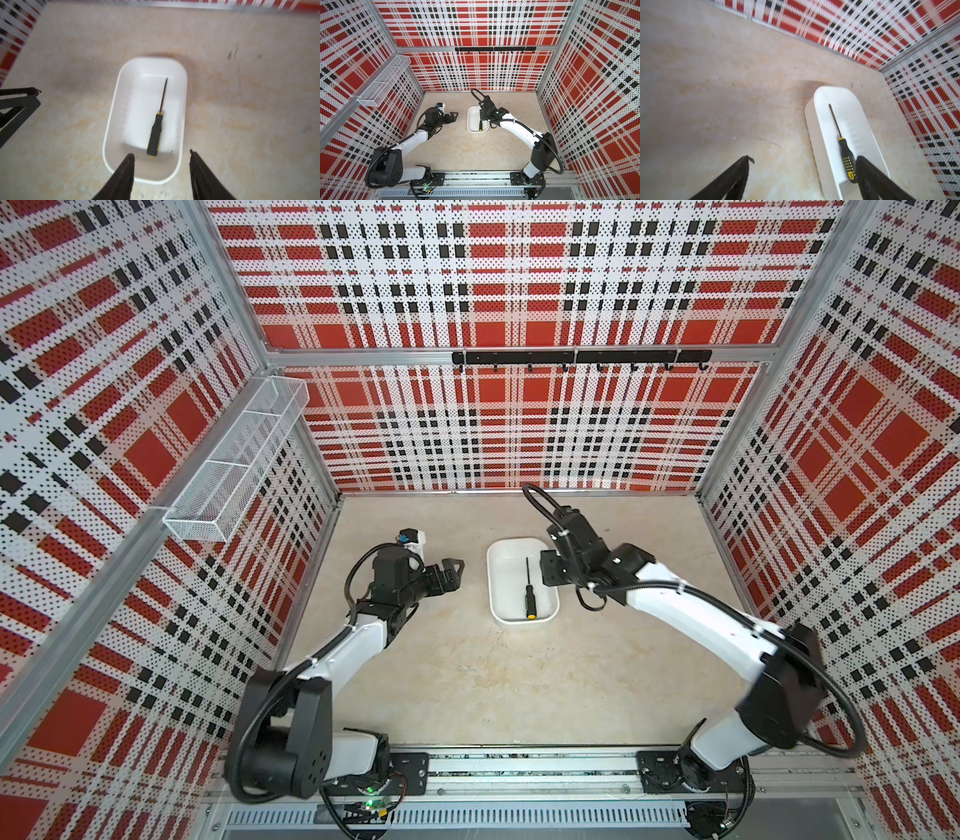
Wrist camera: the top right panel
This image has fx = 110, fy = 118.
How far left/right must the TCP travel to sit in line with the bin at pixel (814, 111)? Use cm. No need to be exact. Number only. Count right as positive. +3
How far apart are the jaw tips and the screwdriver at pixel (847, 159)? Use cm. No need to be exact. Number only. 22
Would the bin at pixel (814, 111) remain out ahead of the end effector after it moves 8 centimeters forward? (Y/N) Y
